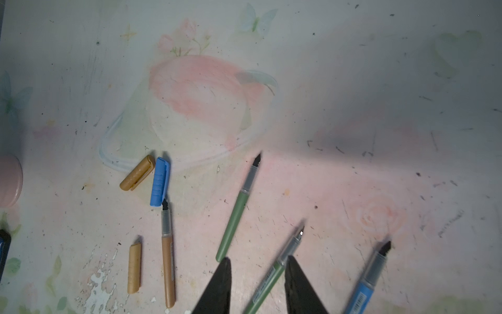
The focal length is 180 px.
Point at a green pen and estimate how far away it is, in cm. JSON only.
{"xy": [243, 196], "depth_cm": 19.7}
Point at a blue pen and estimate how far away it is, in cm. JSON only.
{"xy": [365, 289], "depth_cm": 16.7}
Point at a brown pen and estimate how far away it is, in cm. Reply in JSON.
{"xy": [168, 256], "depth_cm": 21.8}
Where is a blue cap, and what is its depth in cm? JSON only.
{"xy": [163, 166], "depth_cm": 22.6}
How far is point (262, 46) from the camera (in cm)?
20.9
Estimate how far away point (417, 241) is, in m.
0.160
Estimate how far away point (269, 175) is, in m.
0.198
